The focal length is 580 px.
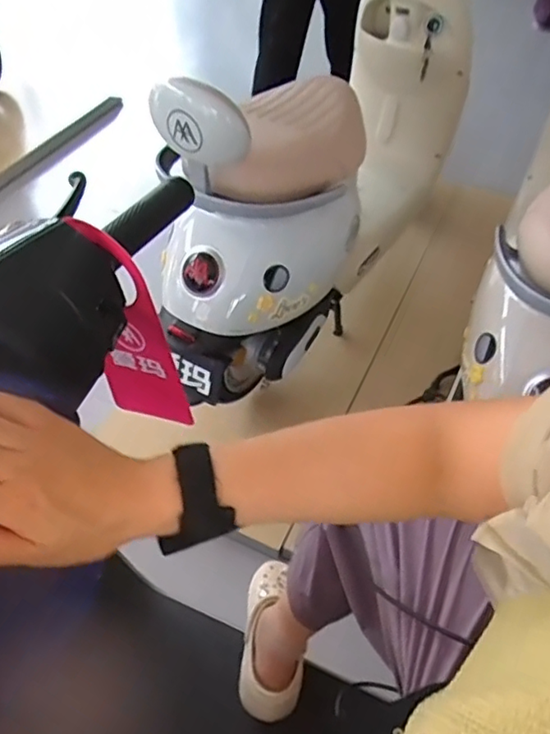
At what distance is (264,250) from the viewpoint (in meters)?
1.264

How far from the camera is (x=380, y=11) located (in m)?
1.657

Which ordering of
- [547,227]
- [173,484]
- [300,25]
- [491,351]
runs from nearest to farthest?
[173,484], [547,227], [491,351], [300,25]

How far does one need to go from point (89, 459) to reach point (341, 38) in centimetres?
242.9

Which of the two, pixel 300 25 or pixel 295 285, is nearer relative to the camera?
pixel 295 285

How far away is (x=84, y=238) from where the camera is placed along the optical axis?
0.457 metres

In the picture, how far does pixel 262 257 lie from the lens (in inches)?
50.70

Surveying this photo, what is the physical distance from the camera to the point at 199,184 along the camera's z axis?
106.3 centimetres

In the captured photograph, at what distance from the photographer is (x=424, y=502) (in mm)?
372

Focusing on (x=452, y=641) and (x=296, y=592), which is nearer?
(x=452, y=641)

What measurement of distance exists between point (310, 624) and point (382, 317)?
1.169m

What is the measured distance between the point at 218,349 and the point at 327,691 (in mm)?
679

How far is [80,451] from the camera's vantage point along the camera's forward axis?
35.7 cm

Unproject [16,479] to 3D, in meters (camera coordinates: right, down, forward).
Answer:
(-0.149, 0.065, 0.334)

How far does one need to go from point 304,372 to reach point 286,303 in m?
0.528

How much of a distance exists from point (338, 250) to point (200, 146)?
489 mm

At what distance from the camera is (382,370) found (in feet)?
6.027

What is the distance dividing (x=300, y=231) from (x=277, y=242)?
54 mm

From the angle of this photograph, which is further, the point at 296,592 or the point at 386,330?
the point at 386,330

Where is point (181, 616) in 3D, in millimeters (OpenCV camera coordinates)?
(-157, 419, 973)

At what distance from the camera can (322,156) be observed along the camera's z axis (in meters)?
1.225

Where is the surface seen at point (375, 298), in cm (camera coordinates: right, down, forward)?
(31.1, -21.2, 179.0)

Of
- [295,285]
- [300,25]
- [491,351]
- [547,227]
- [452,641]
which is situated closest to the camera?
[452,641]
